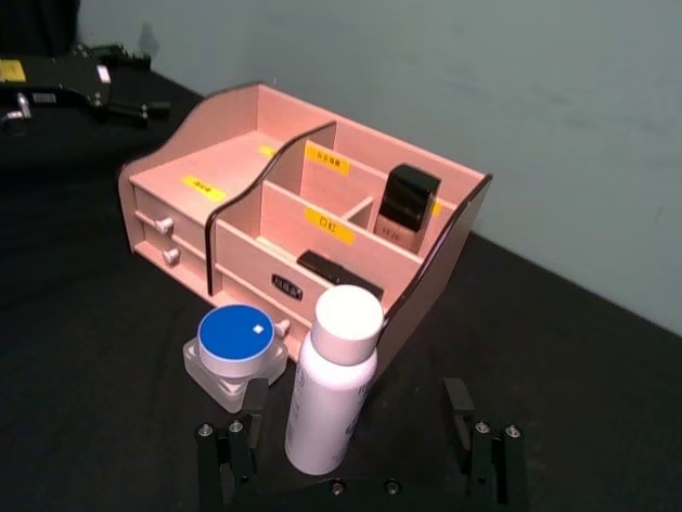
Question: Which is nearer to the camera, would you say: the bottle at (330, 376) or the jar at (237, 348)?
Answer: the bottle

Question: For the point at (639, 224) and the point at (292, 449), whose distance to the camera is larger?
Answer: the point at (639, 224)

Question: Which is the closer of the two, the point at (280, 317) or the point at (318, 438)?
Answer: the point at (318, 438)

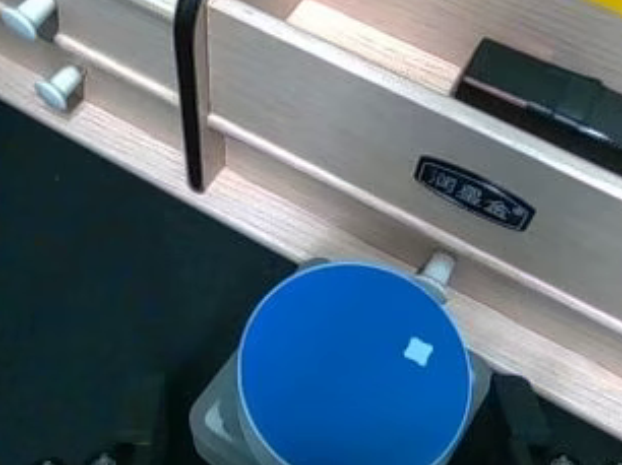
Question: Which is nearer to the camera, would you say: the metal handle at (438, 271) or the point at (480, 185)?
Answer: the point at (480, 185)

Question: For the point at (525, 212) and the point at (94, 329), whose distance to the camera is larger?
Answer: the point at (94, 329)

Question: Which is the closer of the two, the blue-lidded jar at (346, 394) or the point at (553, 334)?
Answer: the blue-lidded jar at (346, 394)

